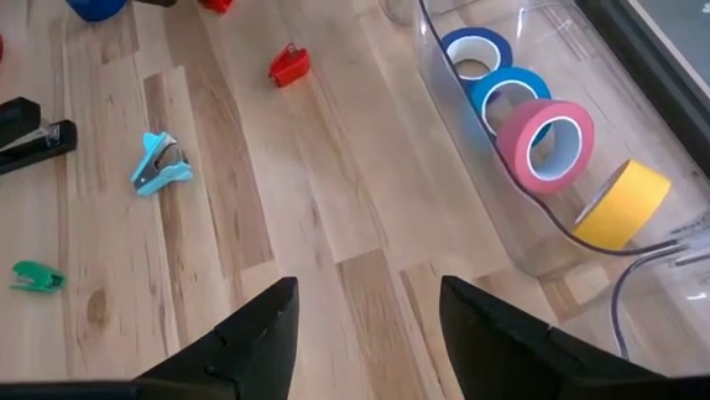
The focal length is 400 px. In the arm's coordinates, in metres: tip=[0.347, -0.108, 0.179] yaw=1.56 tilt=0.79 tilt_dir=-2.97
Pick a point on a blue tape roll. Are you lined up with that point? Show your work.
Blue tape roll: at (508, 76)
Where the gripper would land if lowered vertically: (399, 358)
Offset right in the picture ≈ 0.092 m
Offset up in the picture ≈ 0.184 m
Picture right, in the arm's axes = (cos(yaw), sin(yaw)) = (cos(1.56), sin(1.56)) = (0.011, 1.000)
Picture up, in the arm's axes = (-sin(yaw), cos(yaw)) = (-1.000, 0.011)
Move = offset right · picture right + offset up · picture up = 0.092 · (0.011, 1.000) + 0.184 · (-1.000, 0.011) = (-0.183, 0.094) m
Target = tip + move = (0.347, -0.108) + (-0.183, 0.094) = (0.164, -0.014) m
Length of the move = √((-0.183)² + 0.094²) = 0.206 m
Lined up (within 0.02 m)? 0.206 ≥ 0.02, so no
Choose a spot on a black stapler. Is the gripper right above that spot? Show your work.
Black stapler: at (9, 140)
Where the gripper would land if lowered vertically: (399, 358)
Offset right in the picture ≈ -0.339 m
Offset up in the picture ≈ 0.190 m
Picture right, in the arm's axes = (cos(yaw), sin(yaw)) = (cos(1.56), sin(1.56)) = (0.011, 1.000)
Picture up, in the arm's axes = (-sin(yaw), cos(yaw)) = (-1.000, 0.011)
Move = offset right · picture right + offset up · picture up = -0.339 · (0.011, 1.000) + 0.190 · (-1.000, 0.011) = (-0.194, -0.337) m
Target = tip + move = (0.347, -0.108) + (-0.194, -0.337) = (0.153, -0.445) m
Length of the move = √((-0.194)² + (-0.337)²) = 0.389 m
Lined up (within 0.02 m)? 0.389 ≥ 0.02, so no
